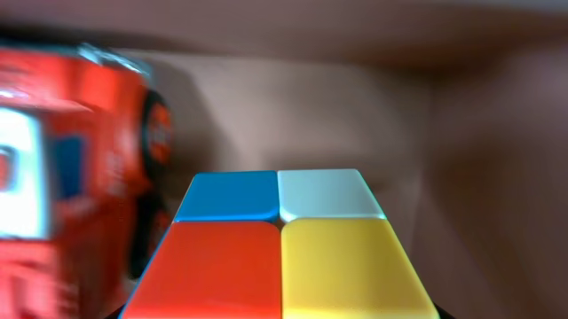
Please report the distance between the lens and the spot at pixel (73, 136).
Seen from the camera, the spot at pixel (73, 136) lies at a depth of 2.8 in.

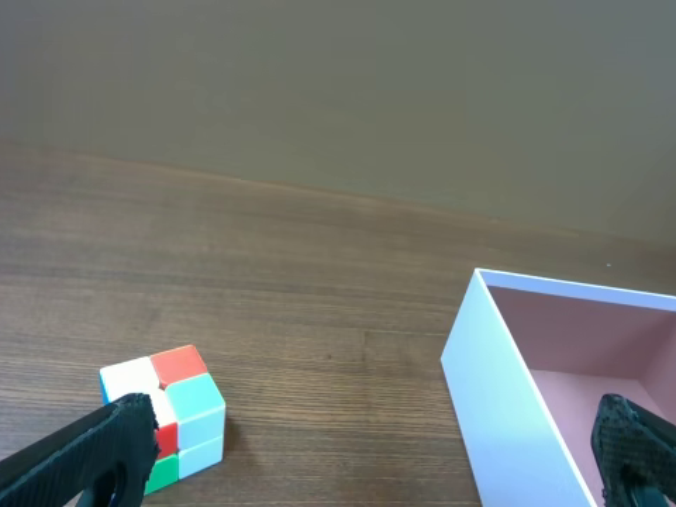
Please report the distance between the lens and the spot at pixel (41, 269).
Seen from the camera, the spot at pixel (41, 269) lies at a depth of 15.4 in.

